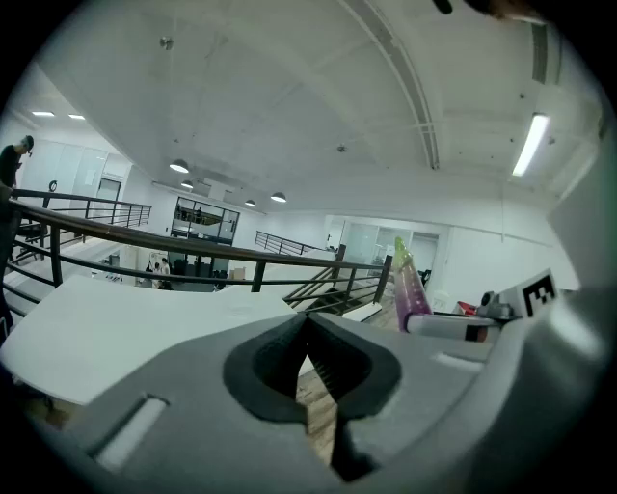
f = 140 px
Q1. Distance from point <246, 171> to point <223, 121>, in metres? Round it.
A1. About 1.4 metres

Q2. Distance from point <277, 178> to point <229, 130>, in metres? Round it.
A2. About 1.6 metres

Q3. Distance from point <404, 275> to point <293, 128>, in metres? Round it.
A3. About 2.5 metres

Q4. From where the camera stands, is point <277, 178> or point <229, 130> closer?
A4. Point <229, 130>

Q5. How far does the camera sit from point <246, 171>, in metres? Round it.
A5. About 3.0 metres

Q6. Looking at this photo, what's the depth of point <205, 159>, in metres? Round it.
A6. About 2.5 metres

